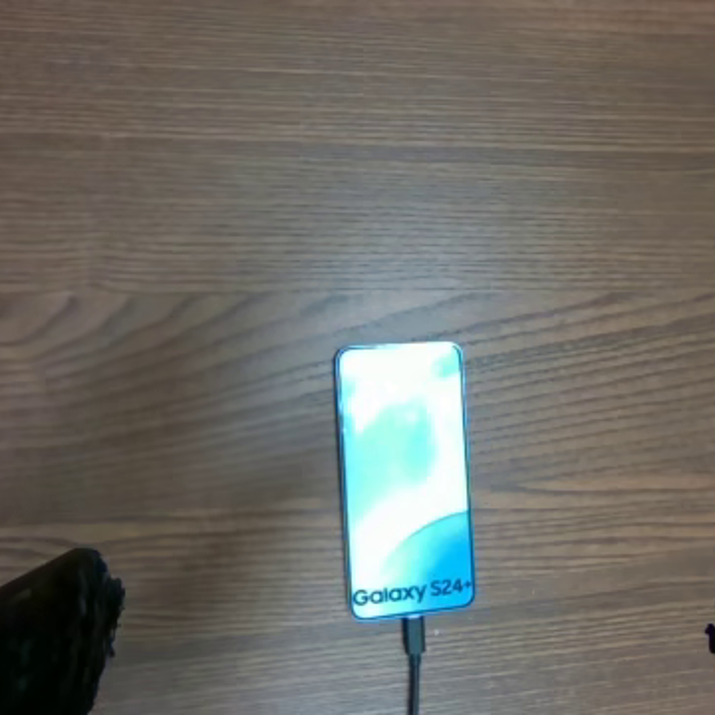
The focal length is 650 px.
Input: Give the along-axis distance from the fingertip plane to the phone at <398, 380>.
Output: 10.4 in
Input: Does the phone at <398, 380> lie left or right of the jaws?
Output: Left
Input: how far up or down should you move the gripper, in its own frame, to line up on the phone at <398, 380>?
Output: Down: 4.2 in
